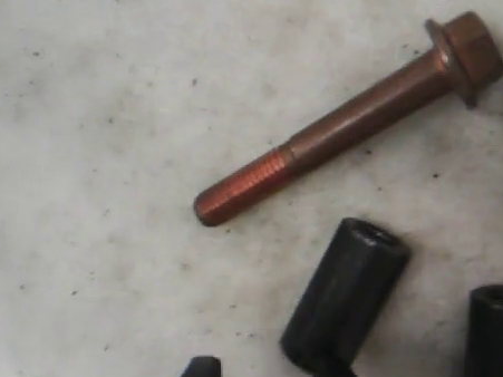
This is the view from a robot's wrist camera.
Along the viewing direction, how far away is the short black cylindrical sleeve?
A: 7.4 centimetres B: 11.9 centimetres C: 19.1 centimetres
B
I'd like to know the width of the short black cylindrical sleeve. (in cm)
1.6 centimetres
Report the longest visible dimension of the short black cylindrical sleeve.
A: 8.2 centimetres B: 3.7 centimetres
B
